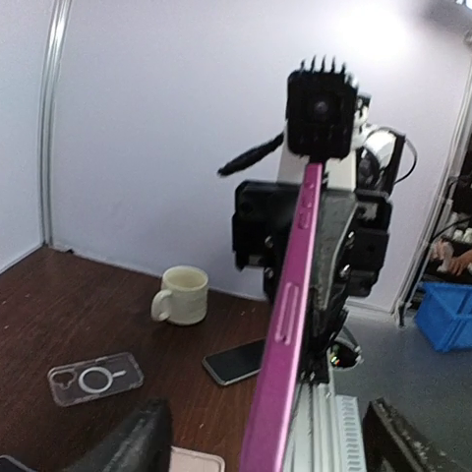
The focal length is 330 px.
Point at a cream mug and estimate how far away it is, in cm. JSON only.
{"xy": [181, 294], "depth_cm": 61.4}
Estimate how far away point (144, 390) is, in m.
0.47
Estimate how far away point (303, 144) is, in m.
0.18
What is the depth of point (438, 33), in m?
0.56
